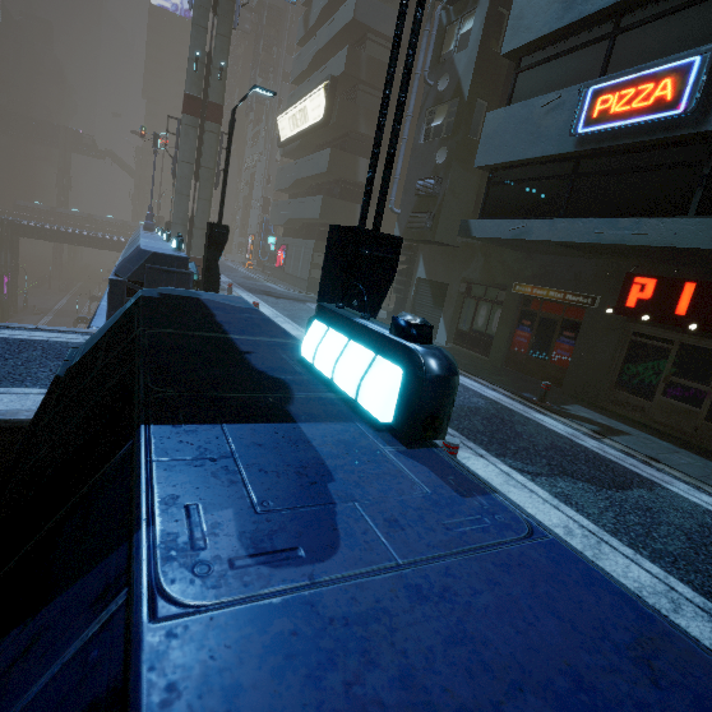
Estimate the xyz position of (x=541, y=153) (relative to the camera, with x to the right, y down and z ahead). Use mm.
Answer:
(4556, -4986, 10059)

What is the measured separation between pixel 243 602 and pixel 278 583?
0.09 metres

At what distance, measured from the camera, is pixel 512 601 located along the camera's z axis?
1.02 meters

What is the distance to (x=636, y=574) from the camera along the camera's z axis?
15.2ft

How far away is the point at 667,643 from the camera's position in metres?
1.00

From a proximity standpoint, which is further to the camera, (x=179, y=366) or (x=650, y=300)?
(x=650, y=300)

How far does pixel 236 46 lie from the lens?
58.9 m

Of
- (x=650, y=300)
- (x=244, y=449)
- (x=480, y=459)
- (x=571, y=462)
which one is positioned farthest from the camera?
(x=650, y=300)

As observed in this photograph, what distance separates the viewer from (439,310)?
17701 millimetres

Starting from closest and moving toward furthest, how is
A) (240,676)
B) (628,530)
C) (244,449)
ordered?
(240,676) < (244,449) < (628,530)

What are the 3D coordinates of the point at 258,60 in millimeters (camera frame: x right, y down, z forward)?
(-11728, -35409, 47541)

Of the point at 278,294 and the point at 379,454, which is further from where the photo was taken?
the point at 278,294

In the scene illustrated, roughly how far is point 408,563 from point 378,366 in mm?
989

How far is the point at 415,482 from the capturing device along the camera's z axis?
1.48 meters

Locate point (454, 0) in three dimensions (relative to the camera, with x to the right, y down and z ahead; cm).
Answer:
(375, -1354, 1528)

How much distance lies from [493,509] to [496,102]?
17.8 m

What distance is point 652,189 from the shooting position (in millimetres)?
8227

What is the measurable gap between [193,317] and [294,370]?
57.3 inches

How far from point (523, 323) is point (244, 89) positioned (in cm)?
6519

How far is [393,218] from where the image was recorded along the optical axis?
2973 cm

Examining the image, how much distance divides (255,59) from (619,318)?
176 feet

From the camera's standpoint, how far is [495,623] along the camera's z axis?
37.2 inches

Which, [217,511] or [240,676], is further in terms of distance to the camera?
[217,511]
